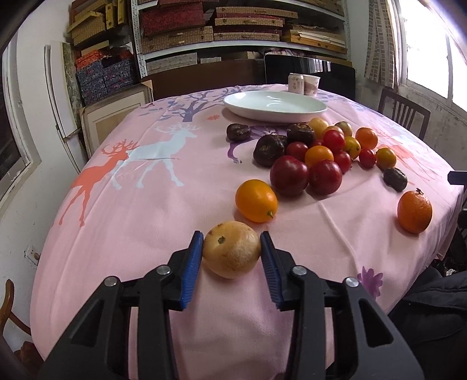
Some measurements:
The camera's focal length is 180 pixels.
Measured against the tan round fruit located at (232, 244), the pale yellow fruit located at (318, 124) falls to the right in the image.
The pale yellow fruit located at (318, 124), compared to the pink deer-print cloth located at (166, 176), appears on the right side in the image.
The pink deer-print cloth located at (166, 176) sits, compared with the small orange located at (255, 199), to the left in the photo.
the pink deer-print cloth located at (166, 176) is the destination; in depth from the camera, the small orange located at (255, 199) goes farther
the on-screen vertical direction for getting the small orange located at (255, 199) to the pale yellow fruit located at (318, 124) is up
Pushing the tan round fruit located at (232, 244) to the pink deer-print cloth located at (166, 176) moves it, in depth from the camera, farther
Pushing the small orange located at (255, 199) to the pale yellow fruit located at (318, 124) moves it, in depth from the camera, farther
In image terms, the vertical direction the tan round fruit located at (232, 244) must move to reach the pink deer-print cloth located at (166, 176) is up.
